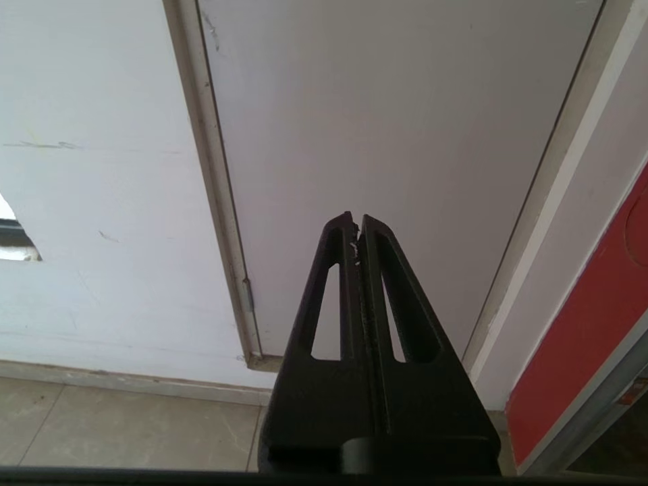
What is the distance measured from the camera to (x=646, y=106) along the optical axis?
56.5 cm

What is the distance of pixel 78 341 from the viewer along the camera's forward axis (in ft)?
3.704

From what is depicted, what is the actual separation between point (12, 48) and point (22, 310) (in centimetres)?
70.1

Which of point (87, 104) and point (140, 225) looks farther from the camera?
point (140, 225)

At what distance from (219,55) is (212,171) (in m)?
0.197

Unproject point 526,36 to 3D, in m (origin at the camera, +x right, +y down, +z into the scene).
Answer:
(0.254, -0.259, 0.553)

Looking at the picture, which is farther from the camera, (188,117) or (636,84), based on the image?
(188,117)

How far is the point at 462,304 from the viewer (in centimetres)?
91.3

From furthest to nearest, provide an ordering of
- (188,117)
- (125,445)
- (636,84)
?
(125,445), (188,117), (636,84)

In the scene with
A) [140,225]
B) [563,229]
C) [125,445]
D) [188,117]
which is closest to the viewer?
[188,117]

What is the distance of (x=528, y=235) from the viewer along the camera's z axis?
764 mm

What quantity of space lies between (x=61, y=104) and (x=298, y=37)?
37.2cm

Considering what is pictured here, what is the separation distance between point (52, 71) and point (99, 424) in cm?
97.2

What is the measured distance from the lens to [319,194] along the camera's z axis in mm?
757

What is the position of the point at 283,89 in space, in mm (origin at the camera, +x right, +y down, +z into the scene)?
(-58, -221, 635)

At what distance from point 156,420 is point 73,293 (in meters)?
0.449

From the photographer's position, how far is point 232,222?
2.707 ft

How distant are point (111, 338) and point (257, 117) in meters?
0.749

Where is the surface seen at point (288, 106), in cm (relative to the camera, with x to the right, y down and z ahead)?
(-5.2, -20.3, 65.2)

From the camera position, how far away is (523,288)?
0.813m

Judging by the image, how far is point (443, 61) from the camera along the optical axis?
0.584m

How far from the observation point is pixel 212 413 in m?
1.215

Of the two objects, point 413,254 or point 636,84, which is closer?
point 636,84
